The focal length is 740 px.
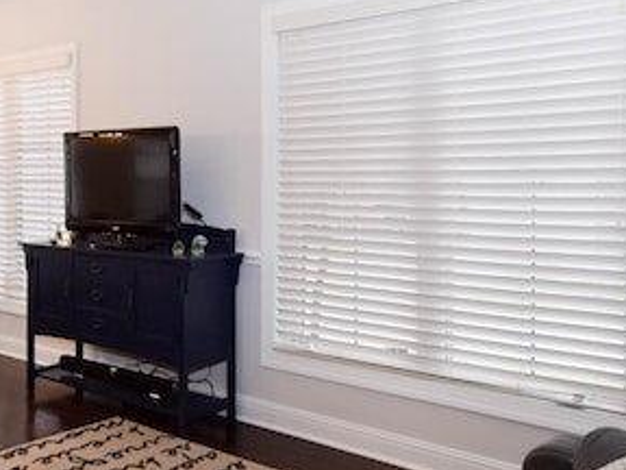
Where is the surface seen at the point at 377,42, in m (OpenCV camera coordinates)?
(0.31, -0.96, 3.72)

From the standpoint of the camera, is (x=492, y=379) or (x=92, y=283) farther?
(x=92, y=283)

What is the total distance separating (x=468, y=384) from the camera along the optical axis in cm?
354

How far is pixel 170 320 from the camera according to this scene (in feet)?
13.1

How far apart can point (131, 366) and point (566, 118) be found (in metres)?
3.10

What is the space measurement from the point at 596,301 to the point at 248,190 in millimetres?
1905

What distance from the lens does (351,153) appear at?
384 centimetres

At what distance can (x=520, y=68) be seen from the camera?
3.31 metres

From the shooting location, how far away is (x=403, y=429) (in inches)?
148

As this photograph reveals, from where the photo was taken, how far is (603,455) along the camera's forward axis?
2.07 m

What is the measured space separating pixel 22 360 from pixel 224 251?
229 centimetres

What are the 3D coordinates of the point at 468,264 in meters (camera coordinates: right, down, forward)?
(0.70, 0.13, 3.51)

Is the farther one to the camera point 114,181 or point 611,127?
point 114,181

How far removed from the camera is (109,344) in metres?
4.31

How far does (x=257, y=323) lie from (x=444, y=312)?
3.76ft

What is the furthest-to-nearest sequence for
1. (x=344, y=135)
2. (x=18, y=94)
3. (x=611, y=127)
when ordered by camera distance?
(x=18, y=94) → (x=344, y=135) → (x=611, y=127)

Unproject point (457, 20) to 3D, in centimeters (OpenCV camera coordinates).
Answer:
(65, -99, 347)

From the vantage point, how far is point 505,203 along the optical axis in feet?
11.1

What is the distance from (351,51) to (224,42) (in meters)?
0.86

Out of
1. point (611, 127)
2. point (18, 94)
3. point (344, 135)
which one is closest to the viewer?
point (611, 127)

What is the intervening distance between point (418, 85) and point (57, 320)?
2654 millimetres

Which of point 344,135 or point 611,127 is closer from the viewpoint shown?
point 611,127

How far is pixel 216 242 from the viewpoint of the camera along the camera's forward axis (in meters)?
4.29
